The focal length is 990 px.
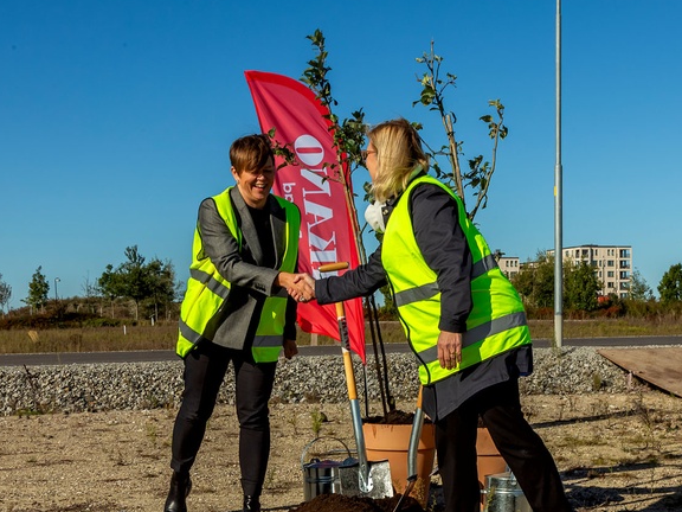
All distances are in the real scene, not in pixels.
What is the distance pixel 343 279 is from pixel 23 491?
2967 mm

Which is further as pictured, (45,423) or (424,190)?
(45,423)

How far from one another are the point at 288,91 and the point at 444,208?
4.09 m

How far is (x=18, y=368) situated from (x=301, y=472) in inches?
228

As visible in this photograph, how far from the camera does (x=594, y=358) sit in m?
11.7

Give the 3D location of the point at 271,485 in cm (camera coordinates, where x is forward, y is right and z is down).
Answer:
(618, -43, 142)

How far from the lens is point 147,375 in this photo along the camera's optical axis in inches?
448

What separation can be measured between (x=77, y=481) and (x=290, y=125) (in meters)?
2.98

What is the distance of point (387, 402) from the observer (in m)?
6.63

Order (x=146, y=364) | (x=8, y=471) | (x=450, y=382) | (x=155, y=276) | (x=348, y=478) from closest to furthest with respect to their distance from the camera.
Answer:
(x=450, y=382)
(x=348, y=478)
(x=8, y=471)
(x=146, y=364)
(x=155, y=276)

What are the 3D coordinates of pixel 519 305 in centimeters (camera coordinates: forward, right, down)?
(372, 68, 19)

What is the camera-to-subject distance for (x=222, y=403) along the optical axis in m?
11.0

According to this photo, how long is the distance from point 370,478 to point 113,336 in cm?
2398

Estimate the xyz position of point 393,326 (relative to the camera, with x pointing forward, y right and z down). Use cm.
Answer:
(3473, 187, 249)

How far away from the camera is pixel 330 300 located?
4220 mm

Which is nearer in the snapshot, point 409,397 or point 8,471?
point 8,471

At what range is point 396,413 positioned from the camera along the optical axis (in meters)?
5.79

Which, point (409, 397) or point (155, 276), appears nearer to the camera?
point (409, 397)

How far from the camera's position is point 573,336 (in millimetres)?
25820

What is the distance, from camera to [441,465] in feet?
13.0

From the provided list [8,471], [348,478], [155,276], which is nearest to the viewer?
[348,478]

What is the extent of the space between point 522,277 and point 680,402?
1849 inches

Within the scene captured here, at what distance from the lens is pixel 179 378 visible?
11419mm
